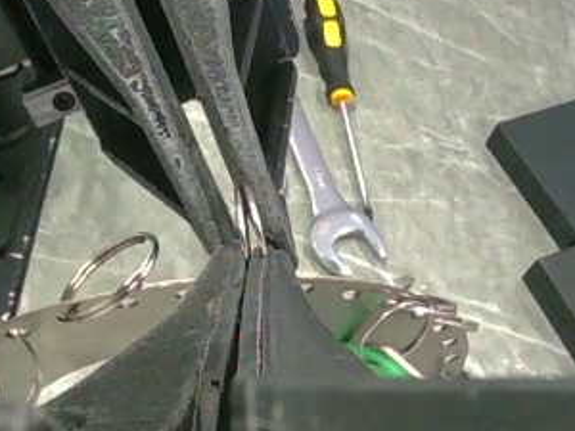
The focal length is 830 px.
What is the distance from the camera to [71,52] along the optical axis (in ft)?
0.651

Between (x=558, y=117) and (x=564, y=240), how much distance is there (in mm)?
99

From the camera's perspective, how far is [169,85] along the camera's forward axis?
0.549 feet

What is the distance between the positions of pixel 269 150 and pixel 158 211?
1.145 ft

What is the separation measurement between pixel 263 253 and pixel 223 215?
0.021 metres

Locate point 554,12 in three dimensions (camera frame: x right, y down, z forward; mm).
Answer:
(234, -178, 717)

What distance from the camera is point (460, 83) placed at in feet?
2.117

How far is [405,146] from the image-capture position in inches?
23.59

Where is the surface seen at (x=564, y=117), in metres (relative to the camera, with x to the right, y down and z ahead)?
(0.205, -0.073, 0.611)

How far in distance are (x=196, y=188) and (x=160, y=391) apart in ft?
0.262

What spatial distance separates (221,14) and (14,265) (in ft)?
1.181

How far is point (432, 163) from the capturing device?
0.595 metres

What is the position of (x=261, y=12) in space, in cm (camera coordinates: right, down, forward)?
(-0.7, -5.2, 21.0)

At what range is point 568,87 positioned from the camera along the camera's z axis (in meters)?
0.668

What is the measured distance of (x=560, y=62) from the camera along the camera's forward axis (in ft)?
2.238

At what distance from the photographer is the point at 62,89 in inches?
8.64

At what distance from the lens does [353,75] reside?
2.060 ft
